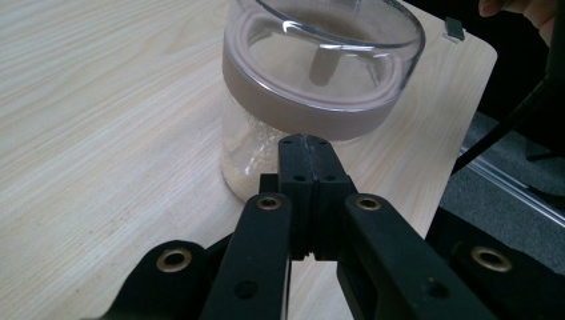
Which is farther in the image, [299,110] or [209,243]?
[209,243]

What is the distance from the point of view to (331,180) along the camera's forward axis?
0.271 ft

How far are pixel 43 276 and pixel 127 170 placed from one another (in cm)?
6.6

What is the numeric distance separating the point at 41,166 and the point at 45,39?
0.126m

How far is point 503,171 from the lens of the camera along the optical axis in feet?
3.804

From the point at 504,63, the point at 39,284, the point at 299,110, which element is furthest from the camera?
the point at 504,63

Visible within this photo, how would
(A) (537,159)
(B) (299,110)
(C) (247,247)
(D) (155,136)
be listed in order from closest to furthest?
1. (C) (247,247)
2. (B) (299,110)
3. (D) (155,136)
4. (A) (537,159)

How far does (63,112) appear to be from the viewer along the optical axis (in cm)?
19.3

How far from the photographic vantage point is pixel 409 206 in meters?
0.199

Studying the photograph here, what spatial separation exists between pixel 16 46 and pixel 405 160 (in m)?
0.310

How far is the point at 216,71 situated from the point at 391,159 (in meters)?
0.158

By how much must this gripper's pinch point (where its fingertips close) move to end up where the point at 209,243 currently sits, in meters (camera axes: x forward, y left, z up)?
(0.047, 0.050, -0.039)

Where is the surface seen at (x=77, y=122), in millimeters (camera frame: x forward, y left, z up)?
(191, 136, 25)

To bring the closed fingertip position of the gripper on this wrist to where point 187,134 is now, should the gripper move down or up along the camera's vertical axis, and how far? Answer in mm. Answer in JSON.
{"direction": "up", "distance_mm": 26}

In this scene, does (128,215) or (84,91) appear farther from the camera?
(84,91)

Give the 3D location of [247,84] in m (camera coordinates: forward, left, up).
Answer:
(0.112, 0.014, 0.029)

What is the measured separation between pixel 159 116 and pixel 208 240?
0.324ft

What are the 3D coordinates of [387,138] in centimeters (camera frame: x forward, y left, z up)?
(23.2, -8.4, 1.8)

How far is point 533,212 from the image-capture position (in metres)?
1.051

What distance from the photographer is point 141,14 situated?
0.885ft

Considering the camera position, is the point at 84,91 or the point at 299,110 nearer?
the point at 299,110

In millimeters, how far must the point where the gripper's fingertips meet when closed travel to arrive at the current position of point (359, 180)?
100

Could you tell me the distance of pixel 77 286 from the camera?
0.138m

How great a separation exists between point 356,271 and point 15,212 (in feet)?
0.584

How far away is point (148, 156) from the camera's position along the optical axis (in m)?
0.185

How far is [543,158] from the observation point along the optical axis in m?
1.239

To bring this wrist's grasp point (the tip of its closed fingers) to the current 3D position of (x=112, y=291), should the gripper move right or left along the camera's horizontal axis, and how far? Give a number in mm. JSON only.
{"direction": "left", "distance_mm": 92}
